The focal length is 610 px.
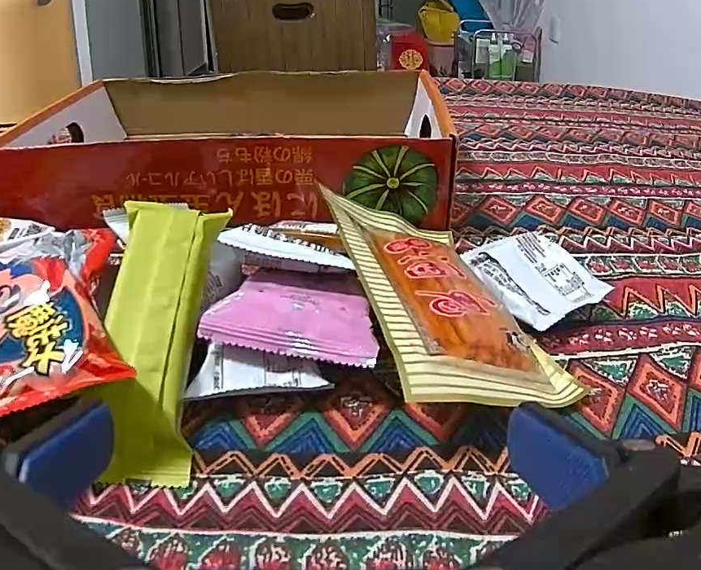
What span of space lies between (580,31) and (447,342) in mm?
1738

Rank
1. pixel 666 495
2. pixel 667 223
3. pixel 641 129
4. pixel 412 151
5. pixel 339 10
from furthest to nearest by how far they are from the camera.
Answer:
pixel 339 10
pixel 641 129
pixel 667 223
pixel 412 151
pixel 666 495

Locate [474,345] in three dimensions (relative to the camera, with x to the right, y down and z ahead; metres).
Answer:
(0.050, 0.024, 0.240)

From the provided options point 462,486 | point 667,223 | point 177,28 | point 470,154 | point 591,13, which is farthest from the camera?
point 177,28

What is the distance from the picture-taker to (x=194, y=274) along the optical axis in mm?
265

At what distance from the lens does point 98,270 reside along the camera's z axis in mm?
276

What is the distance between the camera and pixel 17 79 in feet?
2.20

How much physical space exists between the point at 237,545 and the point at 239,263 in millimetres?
143

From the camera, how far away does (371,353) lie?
9.62 inches

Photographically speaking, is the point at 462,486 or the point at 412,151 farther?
the point at 412,151

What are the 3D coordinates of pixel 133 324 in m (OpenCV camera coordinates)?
(-0.090, 0.017, 0.241)

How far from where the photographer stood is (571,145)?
22.87 inches

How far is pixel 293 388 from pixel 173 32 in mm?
4189

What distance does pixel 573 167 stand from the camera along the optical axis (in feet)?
1.72

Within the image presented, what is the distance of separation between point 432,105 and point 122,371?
0.33 metres

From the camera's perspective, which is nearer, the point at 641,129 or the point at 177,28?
the point at 641,129

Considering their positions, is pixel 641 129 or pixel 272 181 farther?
pixel 641 129

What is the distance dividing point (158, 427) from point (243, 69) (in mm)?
1191

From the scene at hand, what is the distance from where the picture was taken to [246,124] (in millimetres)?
576

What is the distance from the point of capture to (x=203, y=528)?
7.63 inches

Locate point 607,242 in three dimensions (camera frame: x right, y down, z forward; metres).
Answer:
(0.178, -0.028, 0.393)

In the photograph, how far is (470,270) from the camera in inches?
11.88

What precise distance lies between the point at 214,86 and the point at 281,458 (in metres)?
0.43
